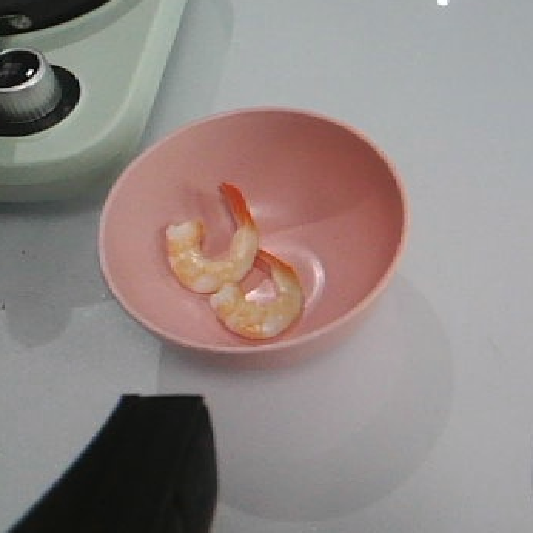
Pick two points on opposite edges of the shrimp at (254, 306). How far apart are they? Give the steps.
True size ≈ 4.4 cm
Edges: (231, 329), (293, 269)
Size in the image = √((293 - 231)² + (329 - 269)²) = 86 px
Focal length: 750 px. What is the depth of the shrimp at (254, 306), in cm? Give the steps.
Distance from the camera = focal length · true size / size in the image = 750 · 4.4 / 86 = 38.4 cm
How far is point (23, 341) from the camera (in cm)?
36.6
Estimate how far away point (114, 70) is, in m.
0.39
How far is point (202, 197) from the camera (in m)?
0.38
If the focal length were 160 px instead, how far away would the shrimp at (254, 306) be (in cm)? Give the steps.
Distance from the camera = focal length · true size / size in the image = 160 · 4.4 / 86 = 8.2 cm
